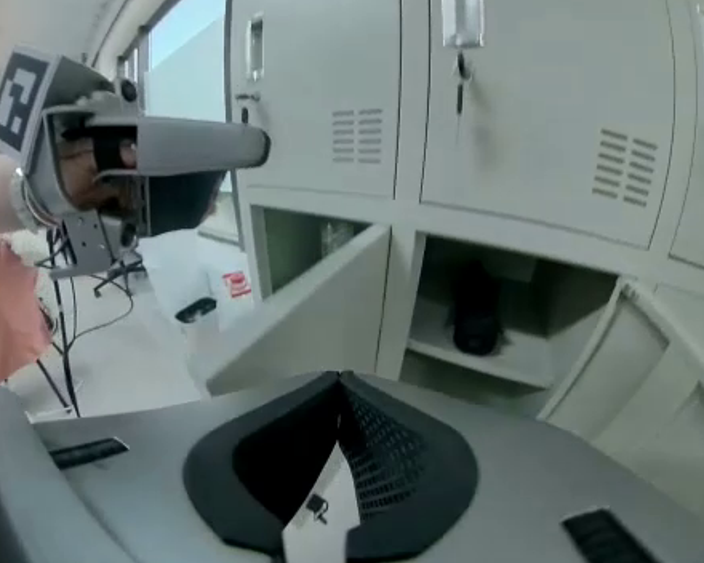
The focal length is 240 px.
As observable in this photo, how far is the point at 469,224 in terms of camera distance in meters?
0.242

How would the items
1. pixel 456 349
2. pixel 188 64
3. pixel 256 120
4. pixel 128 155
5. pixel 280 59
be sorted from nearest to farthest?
1. pixel 128 155
2. pixel 280 59
3. pixel 256 120
4. pixel 456 349
5. pixel 188 64

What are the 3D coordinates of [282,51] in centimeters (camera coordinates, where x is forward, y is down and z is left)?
(23.3, -30.7, 9.2)

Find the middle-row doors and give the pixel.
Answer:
(551, 34)

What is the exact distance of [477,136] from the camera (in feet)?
0.650

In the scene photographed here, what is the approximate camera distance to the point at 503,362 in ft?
1.176

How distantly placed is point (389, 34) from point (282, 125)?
18.4cm

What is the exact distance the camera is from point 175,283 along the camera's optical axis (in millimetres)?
1247

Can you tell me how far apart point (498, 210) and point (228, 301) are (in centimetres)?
105.9

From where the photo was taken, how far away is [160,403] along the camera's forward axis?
98.6 centimetres

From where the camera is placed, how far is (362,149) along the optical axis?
0.257m

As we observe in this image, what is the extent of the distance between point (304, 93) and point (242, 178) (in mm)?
185

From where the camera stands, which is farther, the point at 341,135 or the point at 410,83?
the point at 341,135

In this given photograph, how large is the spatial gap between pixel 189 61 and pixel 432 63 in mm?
2142

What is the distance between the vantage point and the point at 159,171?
10.3 centimetres

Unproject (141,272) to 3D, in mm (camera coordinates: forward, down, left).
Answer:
(1923, -31, 2074)

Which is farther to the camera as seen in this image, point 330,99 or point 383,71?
point 330,99

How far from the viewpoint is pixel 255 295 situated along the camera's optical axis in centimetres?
49.9
